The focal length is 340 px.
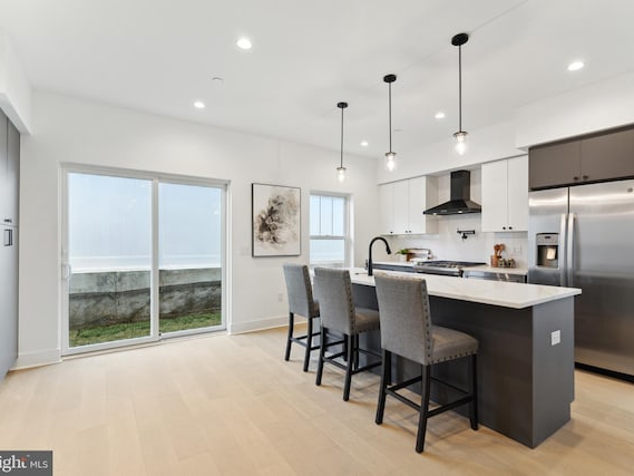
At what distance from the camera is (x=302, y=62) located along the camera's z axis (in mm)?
2874

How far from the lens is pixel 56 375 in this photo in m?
3.24

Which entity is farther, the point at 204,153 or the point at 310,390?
the point at 204,153

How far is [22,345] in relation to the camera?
3.43m

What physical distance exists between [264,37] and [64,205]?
9.26 ft

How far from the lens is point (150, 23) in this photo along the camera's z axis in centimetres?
241

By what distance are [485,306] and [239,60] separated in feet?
8.89

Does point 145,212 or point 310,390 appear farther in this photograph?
point 145,212

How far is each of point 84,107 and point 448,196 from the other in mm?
4903

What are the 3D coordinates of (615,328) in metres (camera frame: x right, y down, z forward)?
(2.68, 0.81, 2.90)

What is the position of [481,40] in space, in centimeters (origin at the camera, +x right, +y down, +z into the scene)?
(122, -146, 243)

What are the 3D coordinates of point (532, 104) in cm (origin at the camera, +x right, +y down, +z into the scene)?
(231, -143, 350)

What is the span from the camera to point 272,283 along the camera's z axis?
192 inches

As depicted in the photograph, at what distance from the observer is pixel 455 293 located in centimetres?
211

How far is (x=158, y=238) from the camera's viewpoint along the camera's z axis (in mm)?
4223

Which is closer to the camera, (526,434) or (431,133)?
(526,434)

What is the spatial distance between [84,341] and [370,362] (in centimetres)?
319

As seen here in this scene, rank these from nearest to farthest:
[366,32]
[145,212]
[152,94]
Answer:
1. [366,32]
2. [152,94]
3. [145,212]

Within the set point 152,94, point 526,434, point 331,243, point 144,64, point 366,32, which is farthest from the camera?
point 331,243

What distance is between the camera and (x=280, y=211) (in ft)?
16.2

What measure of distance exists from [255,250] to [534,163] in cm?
355

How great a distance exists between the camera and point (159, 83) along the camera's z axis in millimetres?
3286

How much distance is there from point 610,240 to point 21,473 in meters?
4.58
